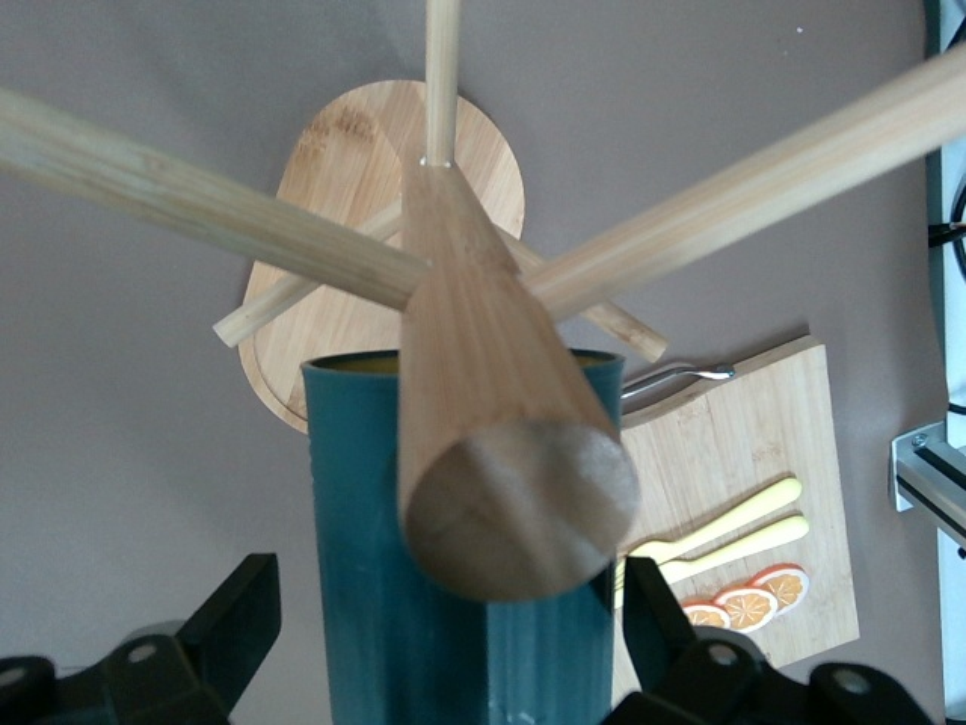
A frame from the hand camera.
distance left right from fingers to the cup at (453, 651)? I need it in inches.

Right by 0.2 inches.

